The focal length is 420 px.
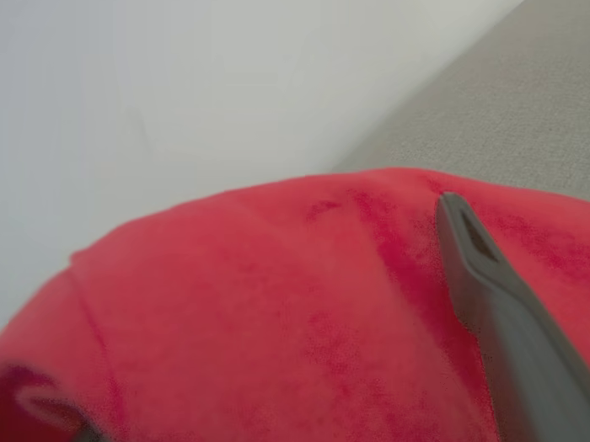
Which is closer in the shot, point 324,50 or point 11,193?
point 11,193

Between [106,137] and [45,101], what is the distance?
49 mm

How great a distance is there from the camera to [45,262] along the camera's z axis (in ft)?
1.109

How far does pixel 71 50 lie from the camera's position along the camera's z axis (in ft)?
0.950

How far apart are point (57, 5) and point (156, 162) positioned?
0.131 metres

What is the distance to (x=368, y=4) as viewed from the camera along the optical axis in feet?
1.387

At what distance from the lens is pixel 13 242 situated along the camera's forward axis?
1.046 ft

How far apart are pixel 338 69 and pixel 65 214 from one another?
287 mm

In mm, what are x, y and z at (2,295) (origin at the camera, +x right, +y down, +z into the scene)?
(-218, 56, 330)

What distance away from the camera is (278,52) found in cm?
38.6

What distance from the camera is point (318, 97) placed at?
1.403 ft

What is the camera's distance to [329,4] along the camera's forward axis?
397mm

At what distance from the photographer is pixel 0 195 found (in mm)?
302

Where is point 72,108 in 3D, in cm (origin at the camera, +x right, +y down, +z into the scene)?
(-15.9, -8.1, 30.6)

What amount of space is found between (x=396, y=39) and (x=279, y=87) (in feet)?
0.557

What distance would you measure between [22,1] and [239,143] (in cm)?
18.9

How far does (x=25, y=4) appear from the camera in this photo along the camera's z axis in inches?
10.35

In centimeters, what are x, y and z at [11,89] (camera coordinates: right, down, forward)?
(-18.5, -8.6, 27.8)
